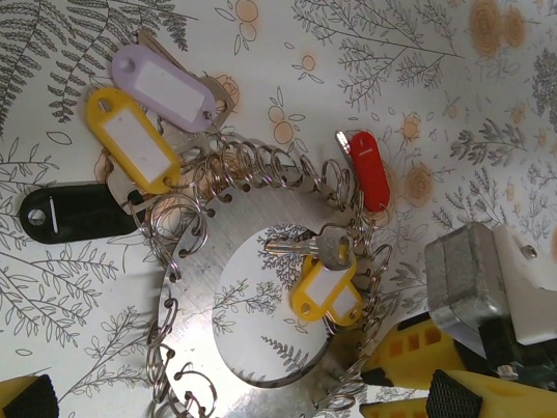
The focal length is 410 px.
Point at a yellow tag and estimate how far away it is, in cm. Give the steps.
Pixel: (122, 129)
Opposite edges: (94, 92), (165, 180)
Size in pixels = sqrt((165 - 94)^2 + (180 - 92)^2) = 113 px
Real size ≈ 4.5 cm
Distance from the camera = focal length * real size / size in pixels = 410 * 4.5 / 113 = 16.3 cm
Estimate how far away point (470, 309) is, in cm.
13.8
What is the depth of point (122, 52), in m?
0.167
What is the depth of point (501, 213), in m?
0.325
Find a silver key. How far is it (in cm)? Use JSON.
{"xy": [326, 246], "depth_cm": 22.3}
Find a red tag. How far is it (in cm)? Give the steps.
Pixel: (369, 170)
Opposite edges: (359, 133), (380, 211)
Size in pixels = sqrt((380 - 359)^2 + (211 - 133)^2) = 81 px
Real size ≈ 4.8 cm
Distance from the camera = focal length * real size / size in pixels = 410 * 4.8 / 81 = 24.3 cm
